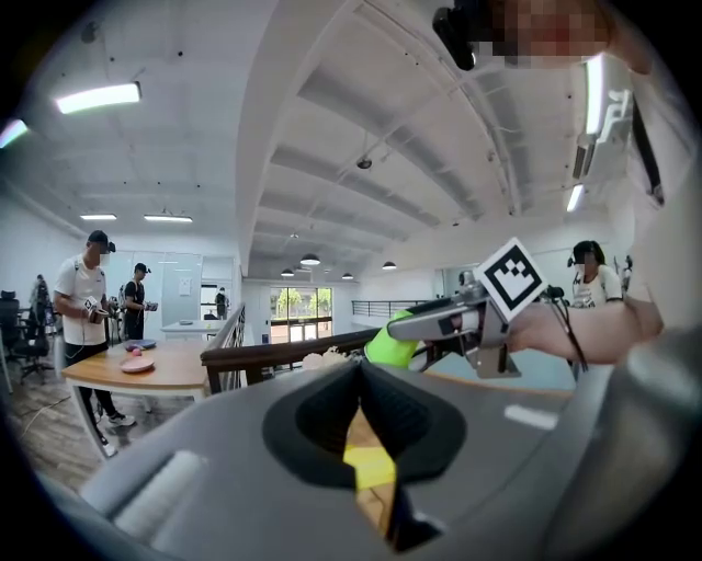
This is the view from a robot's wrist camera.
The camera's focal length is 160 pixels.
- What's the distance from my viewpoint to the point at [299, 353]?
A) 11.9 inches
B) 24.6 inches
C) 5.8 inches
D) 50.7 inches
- B) 24.6 inches
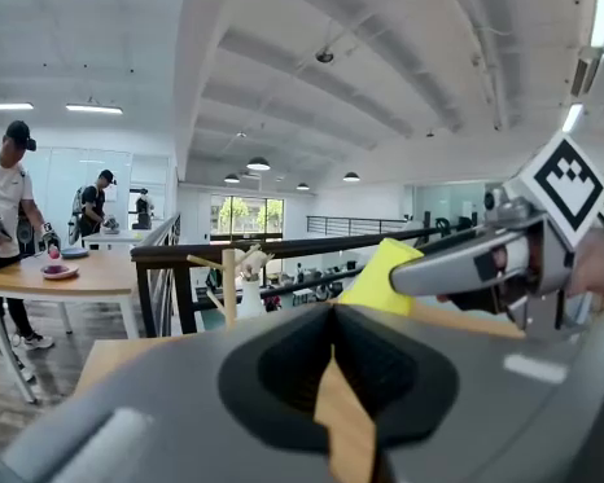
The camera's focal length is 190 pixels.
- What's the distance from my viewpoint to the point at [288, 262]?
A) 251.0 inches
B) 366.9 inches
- B) 366.9 inches
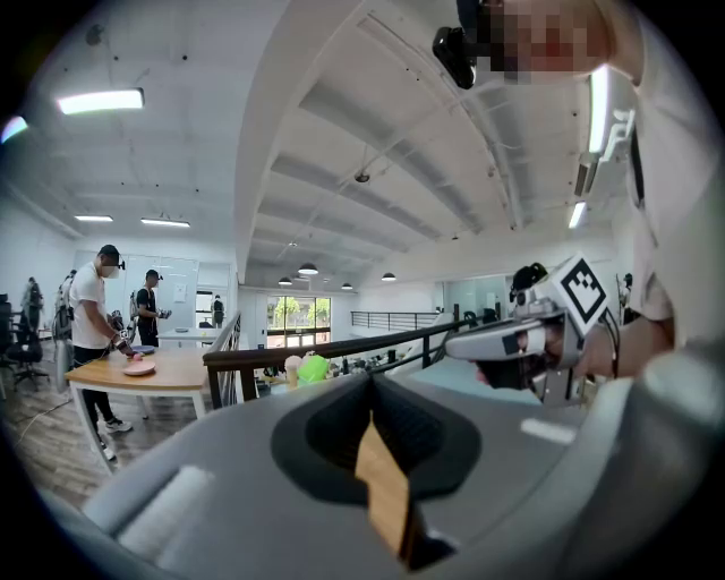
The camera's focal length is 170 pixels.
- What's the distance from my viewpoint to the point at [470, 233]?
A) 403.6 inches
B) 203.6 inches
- B) 203.6 inches
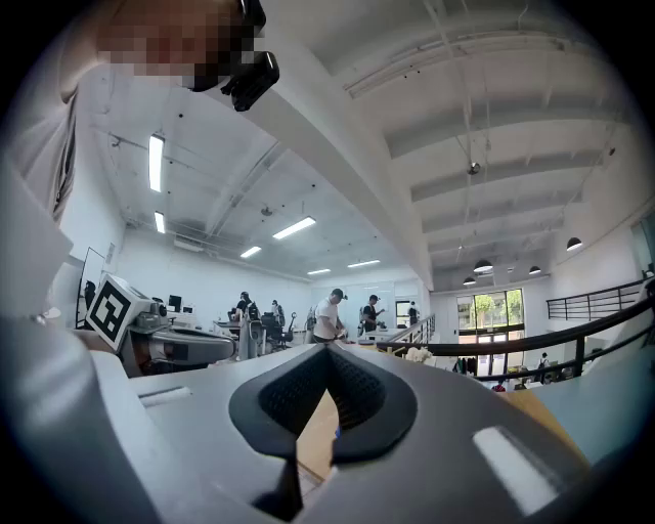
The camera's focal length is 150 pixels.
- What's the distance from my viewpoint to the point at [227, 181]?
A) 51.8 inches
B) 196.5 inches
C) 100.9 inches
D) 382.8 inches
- C) 100.9 inches
